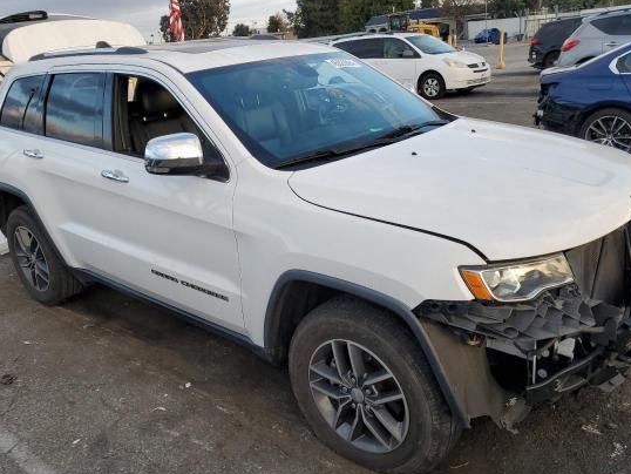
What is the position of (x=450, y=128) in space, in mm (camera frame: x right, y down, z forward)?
(761, -609, 3583)

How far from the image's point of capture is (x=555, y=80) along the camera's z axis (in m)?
7.92

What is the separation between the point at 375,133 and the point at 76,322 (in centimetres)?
275

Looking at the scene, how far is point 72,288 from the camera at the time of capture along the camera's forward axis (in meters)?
4.80

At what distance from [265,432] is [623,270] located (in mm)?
1885

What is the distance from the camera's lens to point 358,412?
283 centimetres

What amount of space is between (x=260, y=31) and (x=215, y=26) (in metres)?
25.5

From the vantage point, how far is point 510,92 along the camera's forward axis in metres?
15.5

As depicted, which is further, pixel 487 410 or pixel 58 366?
pixel 58 366

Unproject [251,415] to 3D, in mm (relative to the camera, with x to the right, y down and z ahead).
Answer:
(-342, 955, 3372)

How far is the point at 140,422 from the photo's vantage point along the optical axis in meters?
3.39

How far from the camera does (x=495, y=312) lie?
7.46 feet

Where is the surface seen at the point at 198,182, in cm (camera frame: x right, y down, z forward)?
(-57, -27, 314)

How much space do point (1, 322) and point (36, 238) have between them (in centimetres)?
74

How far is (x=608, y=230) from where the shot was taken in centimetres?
252

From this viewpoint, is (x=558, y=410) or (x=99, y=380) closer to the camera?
(x=558, y=410)

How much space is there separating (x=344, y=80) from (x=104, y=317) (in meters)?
2.51

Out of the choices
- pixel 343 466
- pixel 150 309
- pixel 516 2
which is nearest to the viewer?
pixel 343 466

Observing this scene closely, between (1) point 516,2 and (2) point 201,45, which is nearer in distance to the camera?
(2) point 201,45

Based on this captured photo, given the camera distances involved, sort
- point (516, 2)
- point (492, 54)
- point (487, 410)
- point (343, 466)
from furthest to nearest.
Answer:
1. point (516, 2)
2. point (492, 54)
3. point (343, 466)
4. point (487, 410)

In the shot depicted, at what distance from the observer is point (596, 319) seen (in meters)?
2.44

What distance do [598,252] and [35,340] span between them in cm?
371

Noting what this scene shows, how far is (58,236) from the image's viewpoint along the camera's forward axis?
4406 millimetres
